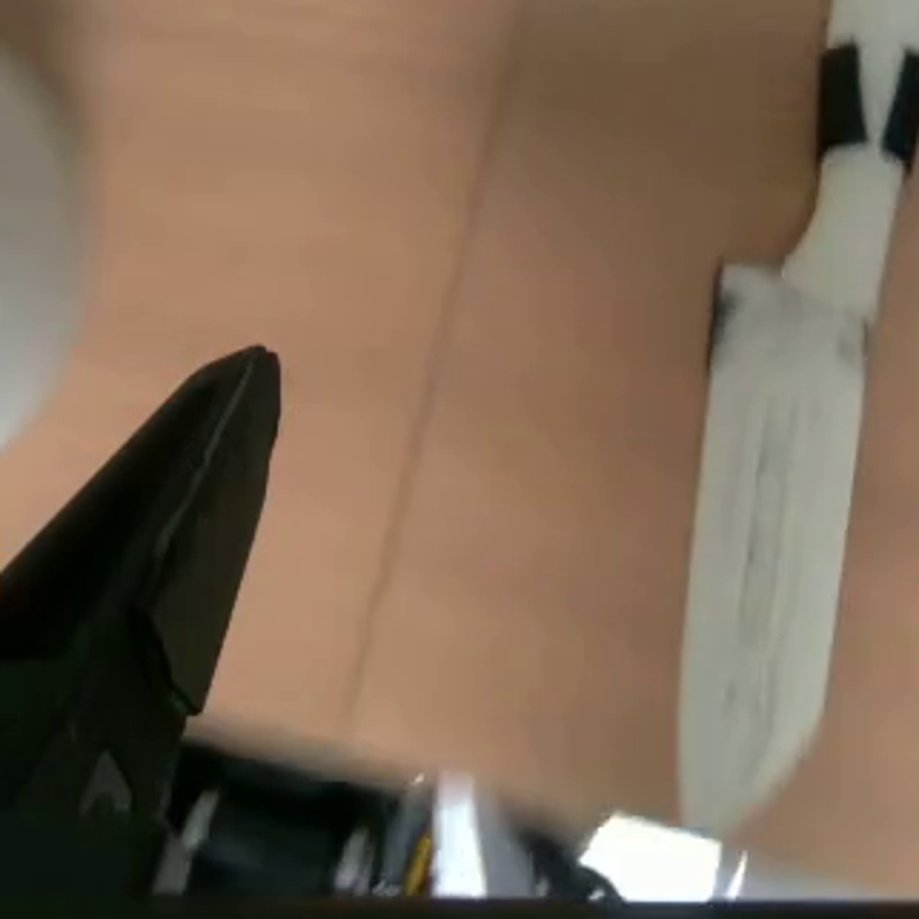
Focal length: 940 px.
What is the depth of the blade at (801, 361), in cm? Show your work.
Real size ≈ 4.6 cm
Edge pixels: (714, 347), (864, 372)
Size in the image = √((864 − 714)² + (372 − 347)²) = 152 px
Depth = focal length × real size ÷ size in the image = 940 × 4.6 ÷ 152 = 28.4 cm
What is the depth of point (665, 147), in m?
0.31
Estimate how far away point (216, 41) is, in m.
0.32
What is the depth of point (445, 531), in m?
0.30
